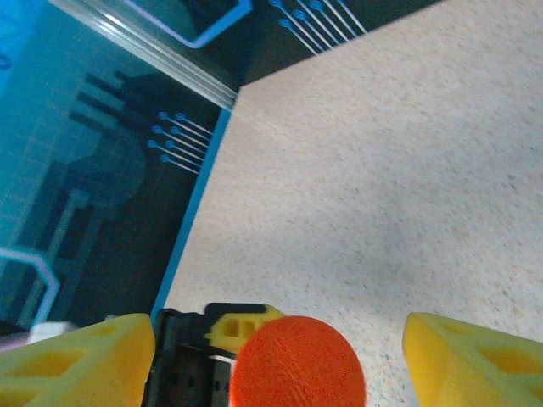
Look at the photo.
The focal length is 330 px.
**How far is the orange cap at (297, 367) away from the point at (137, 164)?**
My estimate is 28.4 in.

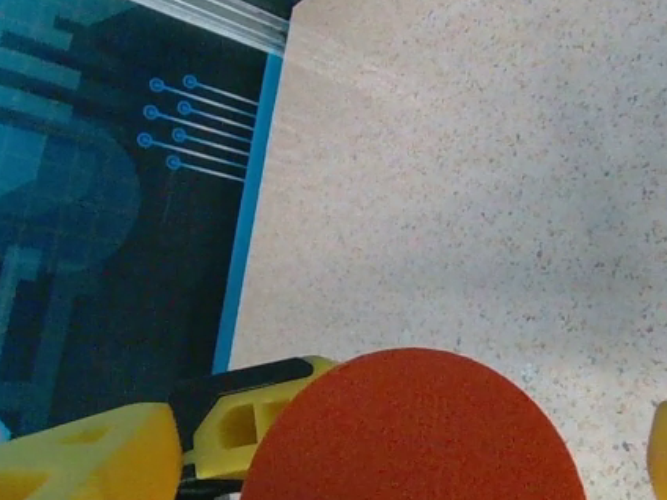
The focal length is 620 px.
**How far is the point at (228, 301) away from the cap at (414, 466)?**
My estimate is 28.5 in.

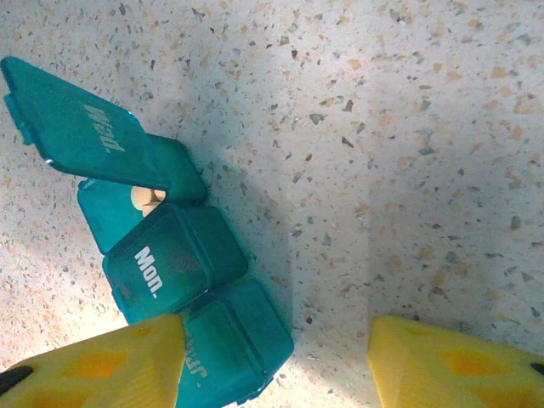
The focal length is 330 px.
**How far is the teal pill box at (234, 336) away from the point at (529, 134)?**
My estimate is 3.5 in.

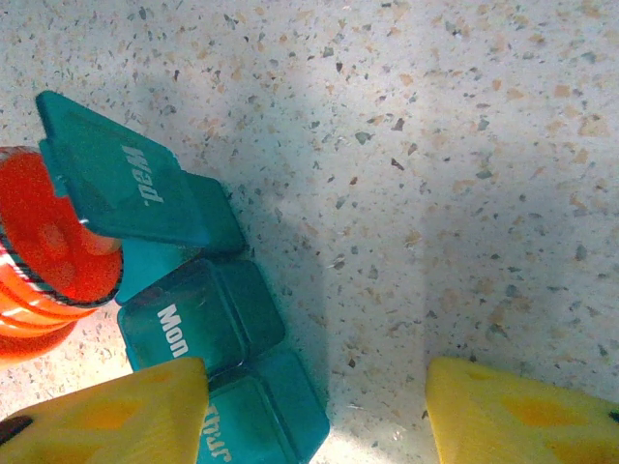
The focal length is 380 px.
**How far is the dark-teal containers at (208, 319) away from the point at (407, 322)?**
My estimate is 2.0 in.

